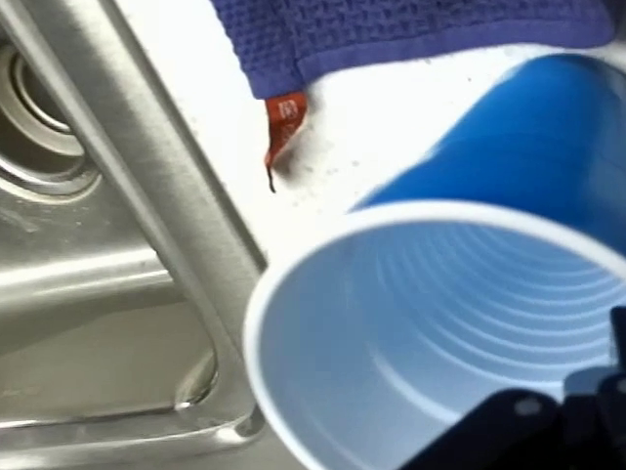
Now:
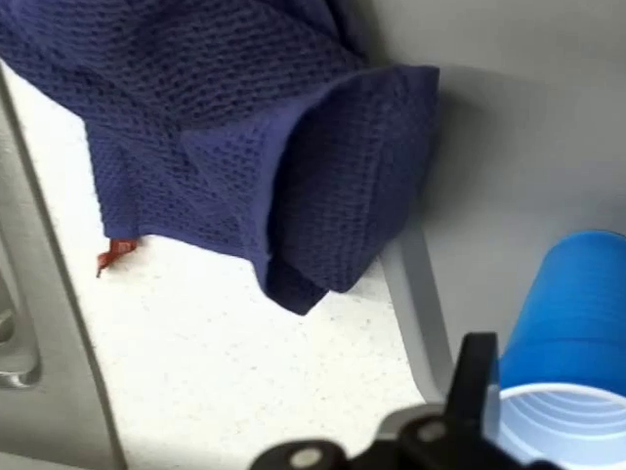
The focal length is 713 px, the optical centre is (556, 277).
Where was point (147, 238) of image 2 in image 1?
[319, 89]
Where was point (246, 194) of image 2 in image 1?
out of view
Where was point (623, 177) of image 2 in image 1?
out of view
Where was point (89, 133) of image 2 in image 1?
out of view
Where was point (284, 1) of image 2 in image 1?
out of view
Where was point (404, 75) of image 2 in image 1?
out of view
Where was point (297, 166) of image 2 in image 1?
out of view
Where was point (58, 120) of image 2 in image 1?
out of view
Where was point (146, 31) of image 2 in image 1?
out of view
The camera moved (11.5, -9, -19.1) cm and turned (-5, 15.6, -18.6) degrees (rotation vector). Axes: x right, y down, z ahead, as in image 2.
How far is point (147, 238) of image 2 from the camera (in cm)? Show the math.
Match in image 1: (319, 89)
Lens distortion: small
Without the rotation = (319, 89) rotated by (5, -15.6, 18.6) degrees = (167, -121)
Parallax in y = -121 - 238 = -359 px
Pixels from centre = -121 - 277 = -398 px
Depth = (focal length * move down - pixels from centre * move ahead) / parallax = (713 * (-9) - (-398) * (-19.1)) / (-359) = (-6417 - 7601.8) / (-359) = -14018.8 / (-359) = 39.0 cm
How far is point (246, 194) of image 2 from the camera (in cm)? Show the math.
Match in image 1: out of view, so can't triangulate
Estimated depth ≈ 26.5 cm
